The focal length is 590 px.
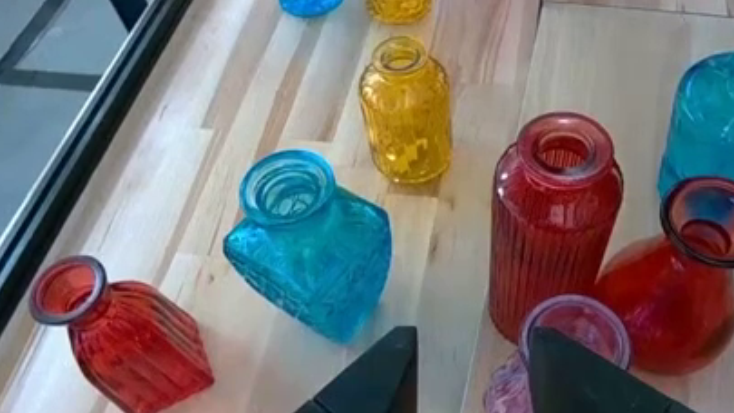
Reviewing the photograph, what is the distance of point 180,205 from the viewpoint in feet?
1.497

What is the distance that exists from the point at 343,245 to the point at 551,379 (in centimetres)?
21.8

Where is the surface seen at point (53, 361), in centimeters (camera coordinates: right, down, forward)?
(-20.2, 10.1, 39.4)

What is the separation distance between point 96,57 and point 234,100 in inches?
67.77

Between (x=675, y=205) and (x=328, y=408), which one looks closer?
(x=328, y=408)

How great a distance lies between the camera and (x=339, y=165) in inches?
17.96

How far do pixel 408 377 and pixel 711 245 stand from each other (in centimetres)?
18.6

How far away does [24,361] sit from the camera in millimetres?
397

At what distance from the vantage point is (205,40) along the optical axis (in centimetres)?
57.0

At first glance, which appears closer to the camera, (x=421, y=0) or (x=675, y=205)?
(x=675, y=205)

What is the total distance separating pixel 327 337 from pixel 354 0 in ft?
1.132

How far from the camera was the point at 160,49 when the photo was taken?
56.9cm

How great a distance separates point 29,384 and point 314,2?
0.386 m

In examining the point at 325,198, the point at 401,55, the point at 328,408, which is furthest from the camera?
the point at 401,55

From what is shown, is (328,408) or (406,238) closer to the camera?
(328,408)

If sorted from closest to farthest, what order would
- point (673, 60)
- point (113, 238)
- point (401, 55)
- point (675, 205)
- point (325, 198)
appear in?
1. point (675, 205)
2. point (325, 198)
3. point (401, 55)
4. point (673, 60)
5. point (113, 238)

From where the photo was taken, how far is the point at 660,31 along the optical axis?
42.3 cm

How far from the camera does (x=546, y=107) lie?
399 mm

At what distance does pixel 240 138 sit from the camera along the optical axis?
0.489 meters

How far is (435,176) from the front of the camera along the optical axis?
1.410ft

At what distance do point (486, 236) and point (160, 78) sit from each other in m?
0.329

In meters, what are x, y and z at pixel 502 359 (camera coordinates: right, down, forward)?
(0.072, 0.081, 0.300)

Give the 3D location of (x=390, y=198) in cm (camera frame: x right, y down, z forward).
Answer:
(1.8, -0.5, 43.0)
